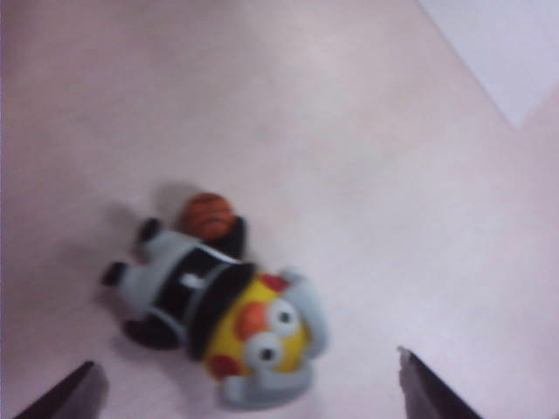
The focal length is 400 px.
Q1. To center the orange ball at (208, 217) on the gripper's axis, what sideways and vertical motion is required (mm)? No need to be exact.
A1. left by 13 millimeters, then up by 23 millimeters

Q2. how far till the fingertips are even with the orange ball at (208, 217)
In mm, please. No need to be exact.
A2. 33 millimeters

